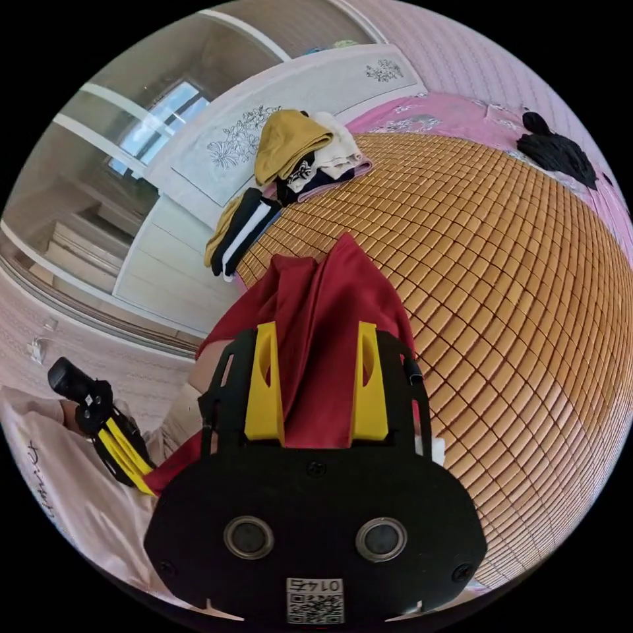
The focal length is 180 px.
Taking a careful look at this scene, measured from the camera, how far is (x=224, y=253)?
0.633 m

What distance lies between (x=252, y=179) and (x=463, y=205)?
35.48 inches

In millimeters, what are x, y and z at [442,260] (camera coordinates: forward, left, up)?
(276, -224, 112)

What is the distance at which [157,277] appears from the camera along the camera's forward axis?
88.0 centimetres

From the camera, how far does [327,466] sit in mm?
44

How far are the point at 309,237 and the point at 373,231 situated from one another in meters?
0.182

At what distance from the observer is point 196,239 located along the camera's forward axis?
34.03 inches

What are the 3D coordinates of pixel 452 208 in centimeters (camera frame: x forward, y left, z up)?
(28.8, -29.0, 24.4)

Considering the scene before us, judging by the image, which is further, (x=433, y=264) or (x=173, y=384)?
(x=173, y=384)

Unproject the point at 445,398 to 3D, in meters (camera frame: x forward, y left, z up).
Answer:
(0.212, -0.182, -0.107)

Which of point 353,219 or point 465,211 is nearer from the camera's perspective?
point 465,211

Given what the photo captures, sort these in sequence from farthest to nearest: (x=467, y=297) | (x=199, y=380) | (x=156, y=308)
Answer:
(x=156, y=308) → (x=199, y=380) → (x=467, y=297)

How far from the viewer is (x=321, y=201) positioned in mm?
517

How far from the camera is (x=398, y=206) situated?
1.187ft

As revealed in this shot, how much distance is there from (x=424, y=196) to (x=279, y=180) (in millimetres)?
458

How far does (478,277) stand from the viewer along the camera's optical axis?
235 millimetres

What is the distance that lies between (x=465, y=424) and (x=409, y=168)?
2.063 ft

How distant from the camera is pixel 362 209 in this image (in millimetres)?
416

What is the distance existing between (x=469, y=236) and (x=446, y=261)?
0.276 feet

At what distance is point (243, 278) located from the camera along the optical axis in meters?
0.586

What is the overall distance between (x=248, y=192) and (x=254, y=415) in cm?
75.1

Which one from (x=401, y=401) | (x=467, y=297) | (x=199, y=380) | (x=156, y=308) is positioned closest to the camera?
(x=401, y=401)

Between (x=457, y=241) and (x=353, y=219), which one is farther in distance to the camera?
(x=353, y=219)
